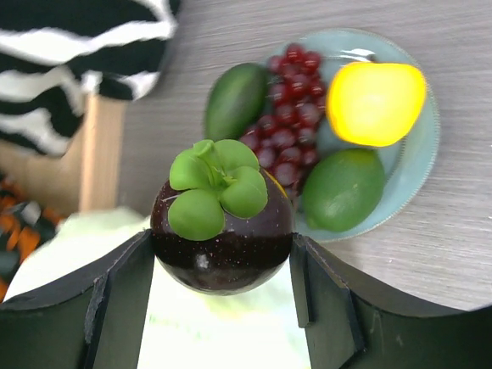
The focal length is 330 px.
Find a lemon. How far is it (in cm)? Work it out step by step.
Location: (375, 97)
Endpoints: (326, 102), (421, 106)
Apparent span = √((421 − 326)² + (106 − 102)²) = 95 px
Actual span ≈ 7.5 cm
Depth = focal length × actual span / apparent span = 330 × 7.5 / 95 = 26.1 cm
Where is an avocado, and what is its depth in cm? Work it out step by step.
Location: (343, 191)
Endpoints: (343, 150), (343, 231)
Apparent span = 231 − 150 = 81 px
Actual span ≈ 7.3 cm
Depth = focal length × actual span / apparent span = 330 × 7.3 / 81 = 29.7 cm
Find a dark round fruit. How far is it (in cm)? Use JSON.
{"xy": [232, 263], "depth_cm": 13.0}
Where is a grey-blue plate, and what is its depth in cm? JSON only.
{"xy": [409, 160], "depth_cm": 30.8}
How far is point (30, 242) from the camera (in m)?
0.397
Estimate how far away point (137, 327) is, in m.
0.118
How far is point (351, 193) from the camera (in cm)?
28.5
